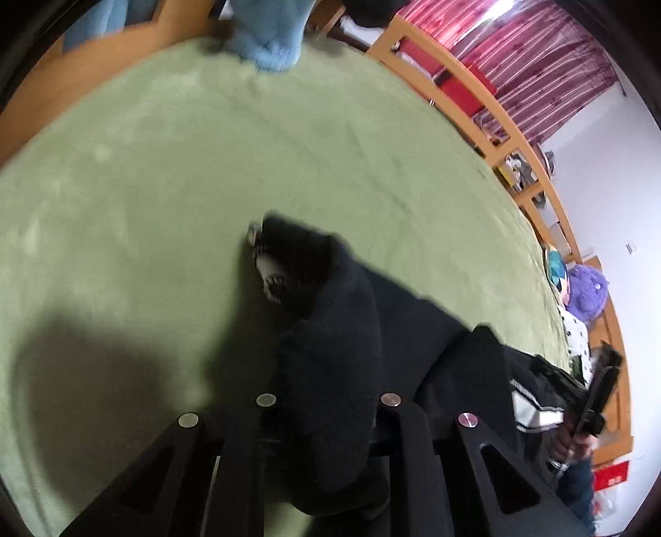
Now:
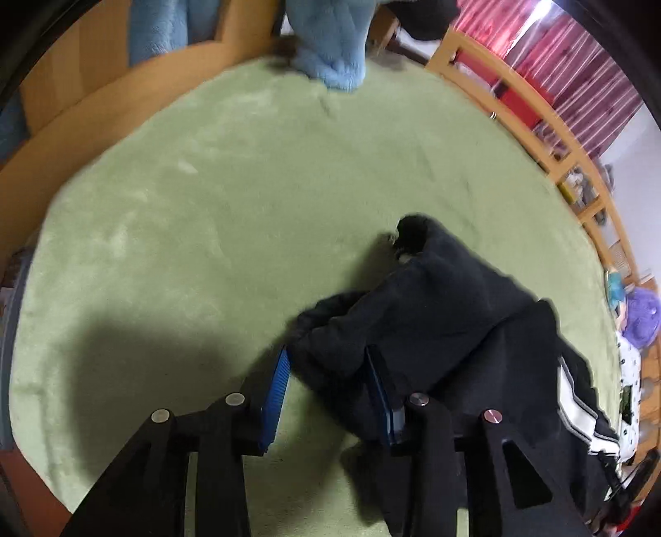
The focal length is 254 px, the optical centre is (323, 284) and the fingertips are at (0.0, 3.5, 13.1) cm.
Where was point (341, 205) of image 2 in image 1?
[262, 185]
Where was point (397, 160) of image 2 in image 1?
[326, 141]
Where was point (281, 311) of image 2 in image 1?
[191, 303]
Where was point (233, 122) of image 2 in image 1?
[156, 105]
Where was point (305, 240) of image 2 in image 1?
[220, 224]
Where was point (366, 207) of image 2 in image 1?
[289, 187]
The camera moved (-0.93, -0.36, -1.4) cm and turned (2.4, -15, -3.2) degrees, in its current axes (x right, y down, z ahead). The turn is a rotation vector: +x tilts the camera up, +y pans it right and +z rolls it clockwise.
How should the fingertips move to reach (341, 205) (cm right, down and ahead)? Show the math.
In image 1: (262, 185)
Lens distortion: small
With the camera's turn undone = (262, 185) rotated by (-2.4, 15, 3.2) degrees = (335, 198)
Parallax in y = 198 - 205 = -7 px, too small to triangulate
Depth ≈ 19.1 cm
Right of the camera ≈ 1.4 cm
Down from the camera ≈ -6.2 cm
Offset = (right, down, depth) - fingertips = (1.4, -6.2, 19.1) - (0.0, 3.5, 13.1) = (1.4, -9.7, 6.0) cm
If I closed now, would that point be between the fingertips? no
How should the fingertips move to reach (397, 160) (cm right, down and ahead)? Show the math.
In image 1: (326, 141)
Lens distortion: too large to triangulate
Depth ≈ 25.3 cm
Right of the camera ≈ 8.3 cm
Down from the camera ≈ -14.1 cm
Offset = (right, down, depth) - fingertips = (8.3, -14.1, 25.3) - (0.0, 3.5, 13.1) = (8.3, -17.6, 12.2) cm
If I closed now, would that point be between the fingertips? no
